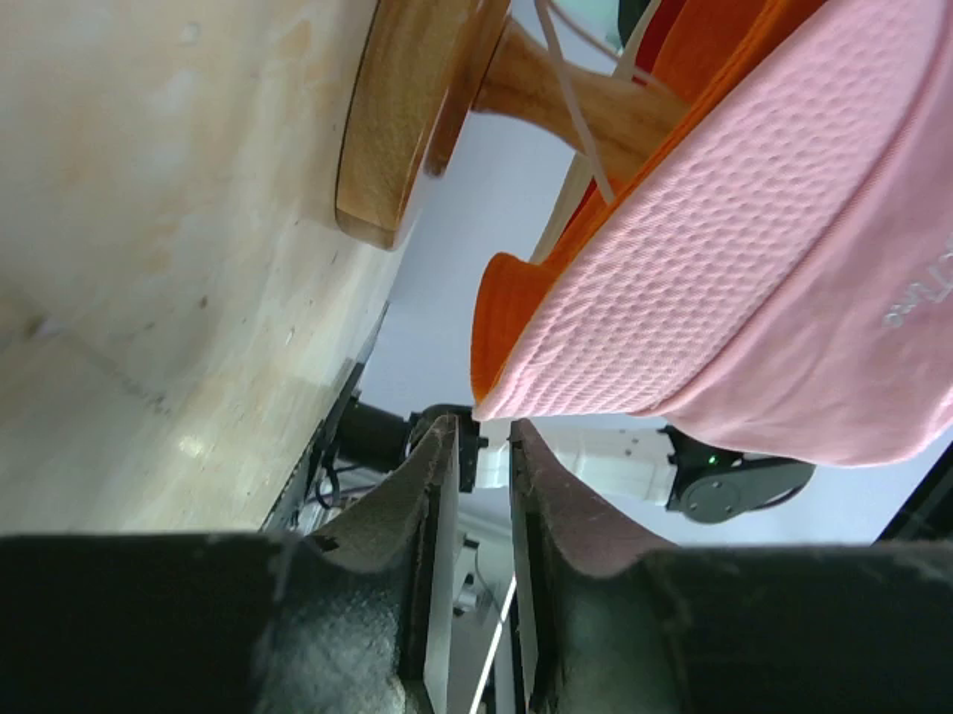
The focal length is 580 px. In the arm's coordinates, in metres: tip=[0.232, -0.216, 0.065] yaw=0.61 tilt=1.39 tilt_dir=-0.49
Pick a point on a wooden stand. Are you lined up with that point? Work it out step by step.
Wooden stand: pixel (441, 60)
Spot straight below the gripper: (244, 349)
Gap right in the image ≈ 0.079 m
Gap up in the image ≈ -0.030 m, ignoring height (the point only appears above the landing spot because of the viewpoint)
Image right, in the arm's axes = (cos(yaw), sin(yaw)) = (cos(0.61), sin(0.61)) = (0.820, 0.573)
Image up, in the arm's axes = (-sin(yaw), cos(yaw)) = (-0.573, 0.820)
Move = gap right * image right + gap up * image up = 0.079 * (0.820, 0.573) + (-0.030) * (-0.573, 0.820) = (0.082, 0.021) m
New position = tip + move = (0.232, -0.216) + (0.082, 0.021) = (0.314, -0.195) m
Length of the move = sqrt(0.082^2 + 0.021^2) = 0.085 m
Lined up (within 0.02 m)? 0.085 >= 0.02, so no
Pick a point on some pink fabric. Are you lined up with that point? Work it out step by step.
Pink fabric: pixel (782, 182)
Spot straight below the gripper: (244, 349)
Gap right in the image ≈ 0.082 m
Gap up in the image ≈ -0.012 m, ignoring height (the point only appears above the landing spot because of the viewpoint)
Image right, in the arm's axes = (cos(yaw), sin(yaw)) = (cos(0.61), sin(0.61)) = (0.820, 0.573)
Image up, in the arm's axes = (-sin(yaw), cos(yaw)) = (-0.573, 0.820)
Move = gap right * image right + gap up * image up = 0.082 * (0.820, 0.573) + (-0.012) * (-0.573, 0.820) = (0.074, 0.037) m
New position = tip + move = (0.232, -0.216) + (0.074, 0.037) = (0.306, -0.179) m
Length of the move = sqrt(0.074^2 + 0.037^2) = 0.083 m
Lined up (within 0.02 m)? 0.083 >= 0.02, so no
